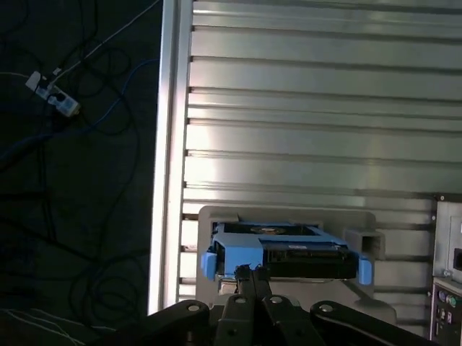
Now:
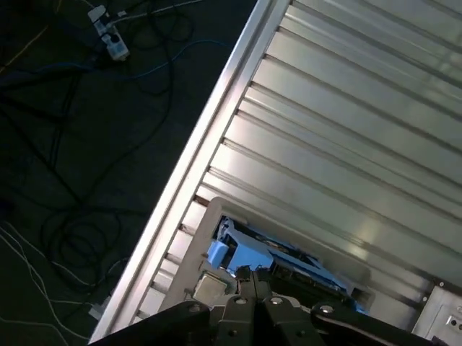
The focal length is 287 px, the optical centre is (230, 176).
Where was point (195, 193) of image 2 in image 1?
[182, 212]
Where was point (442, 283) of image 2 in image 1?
[442, 197]
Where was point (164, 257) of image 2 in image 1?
[179, 283]
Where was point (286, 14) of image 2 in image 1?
[195, 11]
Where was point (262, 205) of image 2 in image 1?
[248, 196]
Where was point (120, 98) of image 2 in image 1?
[90, 149]
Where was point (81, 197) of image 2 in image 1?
[94, 256]
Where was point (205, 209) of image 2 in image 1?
[197, 223]
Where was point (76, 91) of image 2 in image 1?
[46, 161]
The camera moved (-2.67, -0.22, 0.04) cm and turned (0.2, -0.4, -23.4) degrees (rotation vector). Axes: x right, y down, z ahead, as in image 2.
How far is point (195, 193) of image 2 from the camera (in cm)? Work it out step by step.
Match in image 1: (182, 212)
Lens distortion: small
Without the rotation = (182, 212) rotated by (-0.2, 0.4, 23.4) degrees = (173, 191)
Shift in x = 173 - 195 = -22 px
Pixels from centre = 173 - 230 = -57 px
Depth = (focal length · move right - pixels from centre · move ahead) / shift = (287 · (-2.67) - (-57) · 0.04) / (-22) = (-766.29 - (-2.28)) / (-22) = -764.01 / (-22) = 34.7 cm
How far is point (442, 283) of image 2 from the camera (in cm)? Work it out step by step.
Match in image 1: (442, 197)
Lens distortion: small
Without the rotation = (442, 197) rotated by (-0.2, 0.4, 23.4) degrees = (419, 281)
Shift in x = 419 - 442 = -23 px
Pixels from centre = 419 - 230 = 189 px
Depth = (focal length · move right - pixels from centre · move ahead) / shift = (287 · (-2.67) - 189 · 0.04) / (-23) = (-766.29 - 7.56) / (-23) = -773.85 / (-23) = 33.6 cm
